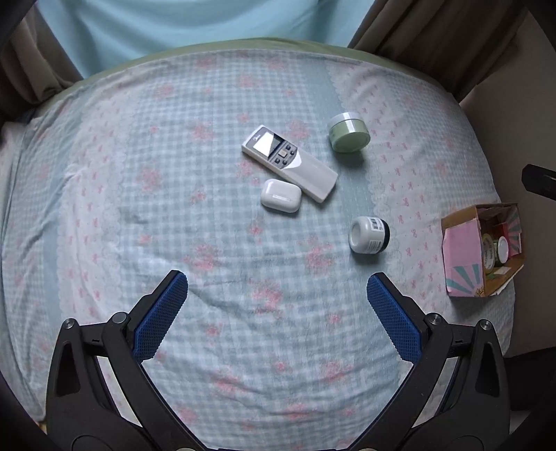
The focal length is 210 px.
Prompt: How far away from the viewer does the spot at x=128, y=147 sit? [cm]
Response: Maybe 31 cm.

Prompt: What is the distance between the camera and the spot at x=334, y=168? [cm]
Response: Its depth is about 35 cm.

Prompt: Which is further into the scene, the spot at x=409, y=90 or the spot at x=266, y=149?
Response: My answer is the spot at x=409, y=90.

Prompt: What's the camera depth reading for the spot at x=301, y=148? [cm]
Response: I'd estimate 35 cm.

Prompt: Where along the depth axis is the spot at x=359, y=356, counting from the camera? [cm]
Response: It's about 26 cm away.

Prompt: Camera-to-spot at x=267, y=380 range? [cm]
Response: Roughly 24 cm.

